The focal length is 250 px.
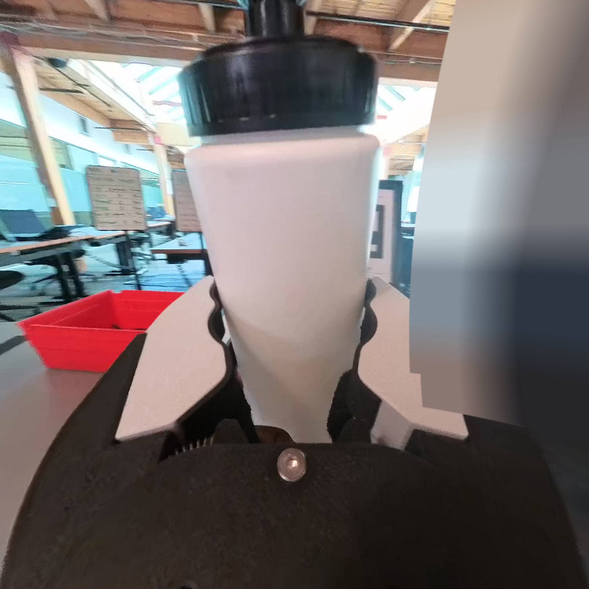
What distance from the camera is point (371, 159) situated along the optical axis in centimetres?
7.5

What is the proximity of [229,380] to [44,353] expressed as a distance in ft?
2.012

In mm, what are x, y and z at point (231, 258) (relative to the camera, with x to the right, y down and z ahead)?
(-22, -12, 86)

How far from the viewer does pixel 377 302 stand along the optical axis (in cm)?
10.2

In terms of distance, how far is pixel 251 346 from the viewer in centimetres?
10.8

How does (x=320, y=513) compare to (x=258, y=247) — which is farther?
(x=258, y=247)

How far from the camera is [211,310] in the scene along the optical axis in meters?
0.097

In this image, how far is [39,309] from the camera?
2.565 meters

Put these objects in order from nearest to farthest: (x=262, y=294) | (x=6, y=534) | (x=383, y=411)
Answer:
(x=383, y=411)
(x=262, y=294)
(x=6, y=534)

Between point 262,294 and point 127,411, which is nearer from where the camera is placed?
point 127,411

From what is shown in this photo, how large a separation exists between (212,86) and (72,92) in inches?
269.91

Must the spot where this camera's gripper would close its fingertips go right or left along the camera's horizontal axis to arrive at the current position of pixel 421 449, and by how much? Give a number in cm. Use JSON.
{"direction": "right", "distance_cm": 3.0}

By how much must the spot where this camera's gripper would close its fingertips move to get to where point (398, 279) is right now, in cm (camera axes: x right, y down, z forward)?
(28.2, -3.1, 52.7)

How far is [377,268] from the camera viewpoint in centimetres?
67.1

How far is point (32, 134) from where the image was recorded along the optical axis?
11.142 feet

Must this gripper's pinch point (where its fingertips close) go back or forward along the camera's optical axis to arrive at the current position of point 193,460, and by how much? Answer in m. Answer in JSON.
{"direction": "back", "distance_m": 0.093}

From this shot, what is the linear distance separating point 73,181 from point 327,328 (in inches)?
274.52

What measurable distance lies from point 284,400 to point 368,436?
6.9 cm

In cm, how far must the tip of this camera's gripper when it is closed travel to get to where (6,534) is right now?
38.4

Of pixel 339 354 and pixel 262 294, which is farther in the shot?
pixel 339 354

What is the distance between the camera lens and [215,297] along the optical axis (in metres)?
0.109

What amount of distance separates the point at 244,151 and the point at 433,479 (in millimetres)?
86

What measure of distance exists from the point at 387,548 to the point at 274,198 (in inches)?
3.09

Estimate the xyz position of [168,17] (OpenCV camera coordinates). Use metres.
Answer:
(-1.605, -3.537, 3.157)

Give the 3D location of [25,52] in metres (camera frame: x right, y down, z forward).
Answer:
(-3.459, -3.108, 3.179)

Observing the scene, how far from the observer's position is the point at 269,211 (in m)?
0.074

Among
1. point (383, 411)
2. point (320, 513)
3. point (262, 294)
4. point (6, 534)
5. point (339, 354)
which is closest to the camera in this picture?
point (320, 513)
